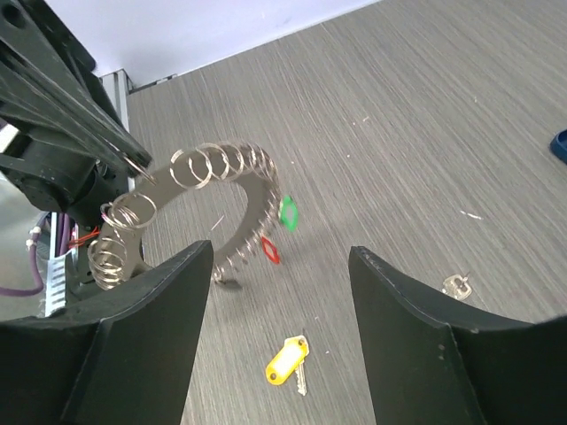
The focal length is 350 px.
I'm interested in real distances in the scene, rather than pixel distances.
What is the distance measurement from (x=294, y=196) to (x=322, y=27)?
343 mm

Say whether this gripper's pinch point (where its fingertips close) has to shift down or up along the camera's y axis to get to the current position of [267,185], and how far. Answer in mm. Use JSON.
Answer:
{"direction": "up", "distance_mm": 37}

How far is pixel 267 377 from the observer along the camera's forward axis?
0.331 metres

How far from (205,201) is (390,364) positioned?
0.385 metres

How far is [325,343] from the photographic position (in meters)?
0.337

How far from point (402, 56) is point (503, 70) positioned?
13.8cm

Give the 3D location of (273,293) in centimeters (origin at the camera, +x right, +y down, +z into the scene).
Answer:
(-1.2, 8.7, 37.2)

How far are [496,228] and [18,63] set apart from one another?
16.18 inches

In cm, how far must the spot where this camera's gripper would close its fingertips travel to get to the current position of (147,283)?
6.4

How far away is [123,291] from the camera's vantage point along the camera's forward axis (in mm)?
91

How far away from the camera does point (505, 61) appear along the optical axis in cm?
47.9

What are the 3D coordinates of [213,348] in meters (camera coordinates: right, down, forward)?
(-0.073, 0.140, 0.354)

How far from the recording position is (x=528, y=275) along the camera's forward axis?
33.5 centimetres

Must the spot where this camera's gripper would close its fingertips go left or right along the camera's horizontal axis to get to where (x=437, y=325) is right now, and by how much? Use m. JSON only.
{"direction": "right", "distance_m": 0.032}

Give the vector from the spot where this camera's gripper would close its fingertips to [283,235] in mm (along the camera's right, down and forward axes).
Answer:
(1, 9, 255)

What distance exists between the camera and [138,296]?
3.45 inches

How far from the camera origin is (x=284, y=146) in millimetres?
472

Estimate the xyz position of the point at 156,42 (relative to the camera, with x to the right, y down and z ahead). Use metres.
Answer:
(-0.228, -0.303, 0.612)

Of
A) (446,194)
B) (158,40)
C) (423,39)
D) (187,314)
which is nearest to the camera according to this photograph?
(187,314)

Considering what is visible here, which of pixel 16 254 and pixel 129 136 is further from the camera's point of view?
pixel 16 254

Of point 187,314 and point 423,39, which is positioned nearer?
point 187,314

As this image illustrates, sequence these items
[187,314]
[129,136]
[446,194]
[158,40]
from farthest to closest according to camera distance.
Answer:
[158,40] > [446,194] > [129,136] > [187,314]

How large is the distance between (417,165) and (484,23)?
29.1 cm

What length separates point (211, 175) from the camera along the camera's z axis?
20.5cm

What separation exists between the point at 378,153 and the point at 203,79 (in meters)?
0.327

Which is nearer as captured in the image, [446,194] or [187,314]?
[187,314]

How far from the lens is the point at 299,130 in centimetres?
48.2
